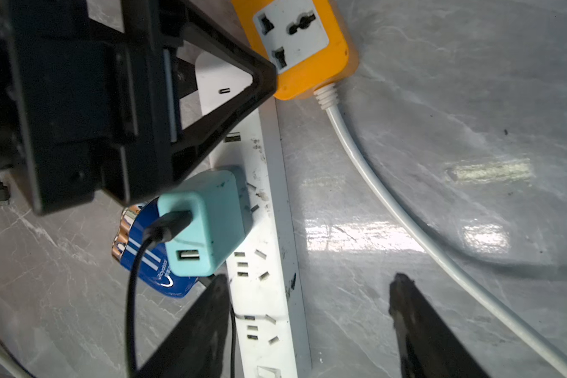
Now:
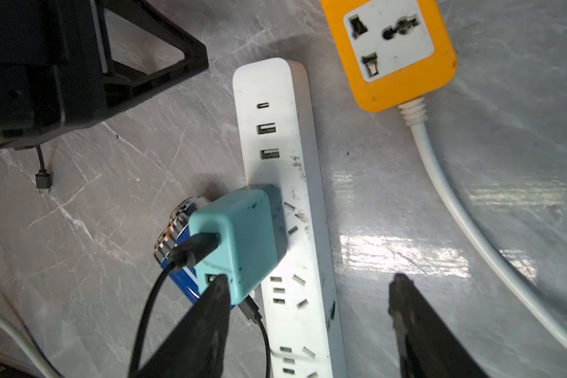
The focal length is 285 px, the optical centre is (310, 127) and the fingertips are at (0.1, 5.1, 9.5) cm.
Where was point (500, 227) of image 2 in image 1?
[410, 192]
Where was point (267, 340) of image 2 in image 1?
[232, 311]
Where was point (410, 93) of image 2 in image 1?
[314, 81]
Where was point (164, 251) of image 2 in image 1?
[122, 250]
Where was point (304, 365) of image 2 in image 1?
[267, 331]
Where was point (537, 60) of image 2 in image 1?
[427, 42]
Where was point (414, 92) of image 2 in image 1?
[318, 80]
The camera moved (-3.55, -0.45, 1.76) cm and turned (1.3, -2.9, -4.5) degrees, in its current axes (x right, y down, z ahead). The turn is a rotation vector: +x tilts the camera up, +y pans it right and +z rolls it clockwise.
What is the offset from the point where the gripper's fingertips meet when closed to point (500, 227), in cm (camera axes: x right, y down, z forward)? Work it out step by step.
Match in image 1: (410, 192)
Lens distortion: small
Corrected for the turn = (410, 192) rotated by (-1.3, 2.9, 4.5) degrees = (421, 209)
Parallax in x = 421 - 500 = -79 px
Pixels from centre = 421 - 310 = 111 px
Depth = (focal length * move right - pixels from centre * move ahead) / parallax = (285 * (-3.55) - 111 * 1.76) / (-79) = (-1011.75 - 195.36) / (-79) = -1207.11 / (-79) = 15.3 cm
Right of the camera ≈ 10.3 cm
Down from the camera ≈ 5.0 cm
From the fingertips = (right, down, depth) - fingertips = (10.3, 5.0, 15.3) - (0.1, 5.1, 9.5) = (10.2, -0.1, 5.8) cm
Between the fingers? no
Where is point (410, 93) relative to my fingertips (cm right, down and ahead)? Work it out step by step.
Match in image 1: (314, 81)
Lens distortion: small
Corrected for the turn = (314, 81) rotated by (-1.3, 2.9, 4.5) degrees = (332, 89)
Parallax in x = 332 - 410 = -78 px
Pixels from centre = 332 - 310 = 22 px
Depth = (focal length * move right - pixels from centre * move ahead) / parallax = (285 * (-3.55) - 22 * 1.76) / (-78) = (-1011.75 - 38.72) / (-78) = -1050.47 / (-78) = 13.5 cm
Right of the camera = (x - centre x) * depth / focal length = (410 - 310) * 13.5 / 285 = 4.7 cm
Down from the camera = (y - centre y) * depth / focal length = (93 - 127) * 13.5 / 285 = -1.6 cm
From the fingertips = (right, down, depth) - fingertips = (4.7, -1.6, 13.5) - (0.1, 5.1, 9.5) = (4.6, -6.7, 4.0) cm
Between the fingers? no
